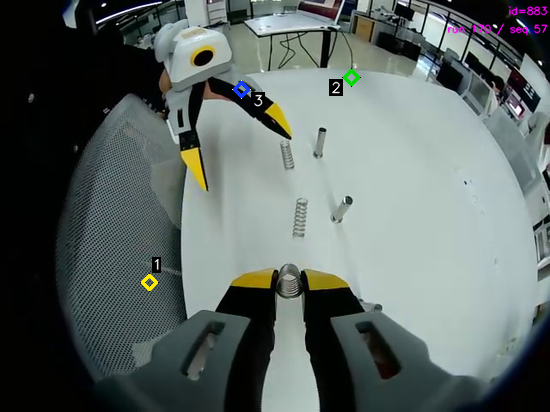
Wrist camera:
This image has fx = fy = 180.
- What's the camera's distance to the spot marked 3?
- 7.2 inches.
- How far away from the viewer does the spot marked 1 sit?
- 7.2 inches.
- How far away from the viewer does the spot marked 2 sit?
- 18.3 inches.
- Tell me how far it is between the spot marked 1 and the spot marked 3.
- 11.0 inches.
